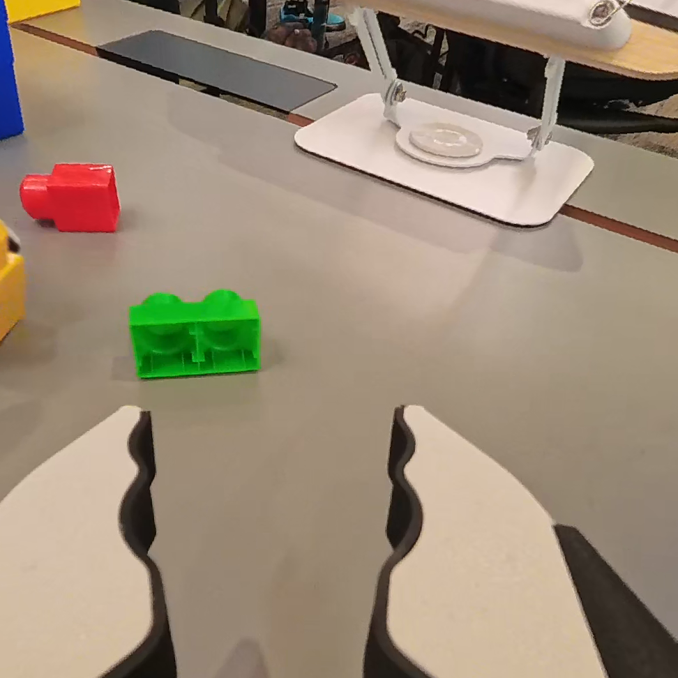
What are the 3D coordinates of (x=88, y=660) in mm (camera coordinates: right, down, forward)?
(-30, 39, 59)

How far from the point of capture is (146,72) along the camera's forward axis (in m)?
0.648

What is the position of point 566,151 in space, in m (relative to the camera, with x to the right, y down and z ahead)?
(0.194, -0.152, 0.565)

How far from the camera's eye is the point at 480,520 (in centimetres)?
9.0

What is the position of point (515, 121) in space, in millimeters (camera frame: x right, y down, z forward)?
(163, -194, 619)

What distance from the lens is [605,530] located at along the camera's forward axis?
24.9cm

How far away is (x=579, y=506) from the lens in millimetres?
259

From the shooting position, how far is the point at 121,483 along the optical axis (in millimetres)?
91

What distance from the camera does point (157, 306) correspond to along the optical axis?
27.9 centimetres

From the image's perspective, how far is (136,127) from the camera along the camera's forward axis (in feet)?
1.704

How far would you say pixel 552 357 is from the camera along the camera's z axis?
1.122 feet

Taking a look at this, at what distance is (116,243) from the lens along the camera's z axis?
1.242 feet
